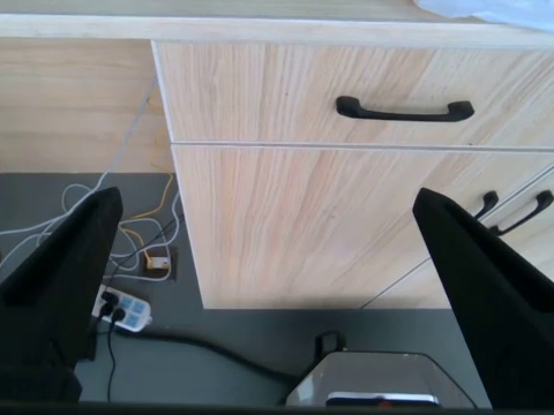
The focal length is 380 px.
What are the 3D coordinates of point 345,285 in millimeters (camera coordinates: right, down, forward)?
(150, 170, 856)

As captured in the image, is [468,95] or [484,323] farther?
[468,95]

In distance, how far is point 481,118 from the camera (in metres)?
0.393

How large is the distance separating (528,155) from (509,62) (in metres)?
0.161

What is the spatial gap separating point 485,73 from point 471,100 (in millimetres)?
32

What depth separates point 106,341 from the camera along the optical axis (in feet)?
3.126

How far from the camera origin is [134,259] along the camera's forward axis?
1047 mm

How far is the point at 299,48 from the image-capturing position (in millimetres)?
303

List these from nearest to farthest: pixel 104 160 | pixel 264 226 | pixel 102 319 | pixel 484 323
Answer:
pixel 484 323 < pixel 264 226 < pixel 102 319 < pixel 104 160

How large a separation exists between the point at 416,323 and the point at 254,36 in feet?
3.367

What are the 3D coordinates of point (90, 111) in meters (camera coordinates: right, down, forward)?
(-0.462, -0.240, 0.925)

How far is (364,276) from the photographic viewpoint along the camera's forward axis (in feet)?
2.662

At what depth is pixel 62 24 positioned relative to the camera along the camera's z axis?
10.18 inches

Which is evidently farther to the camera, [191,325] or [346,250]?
[191,325]

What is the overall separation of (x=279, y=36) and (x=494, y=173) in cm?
33.5

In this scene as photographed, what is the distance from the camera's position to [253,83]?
329mm

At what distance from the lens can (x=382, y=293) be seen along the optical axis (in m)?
0.922
